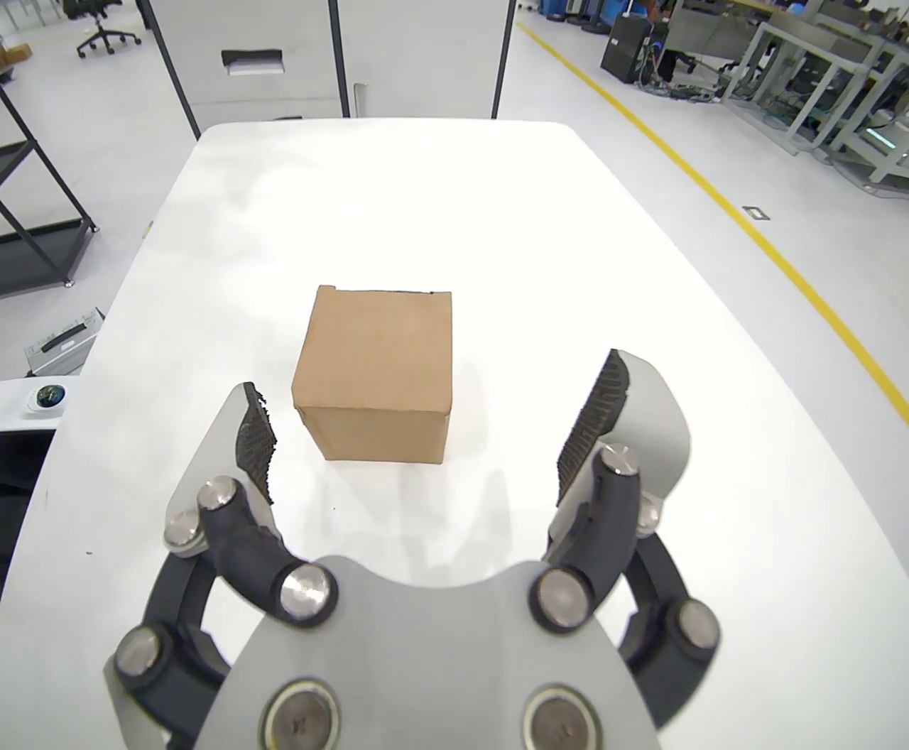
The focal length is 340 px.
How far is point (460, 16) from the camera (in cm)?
65.4
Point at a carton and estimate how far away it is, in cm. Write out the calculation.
Location: (377, 371)
Opposite edges: (295, 371), (451, 379)
Apparent size = √((451 - 295)² + (379 - 371)²) = 156 px
Real size ≈ 7.9 cm
Distance from the camera = focal length · real size / apparent size = 340 · 7.9 / 156 = 17.2 cm
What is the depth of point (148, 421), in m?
0.242
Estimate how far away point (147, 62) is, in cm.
272.0
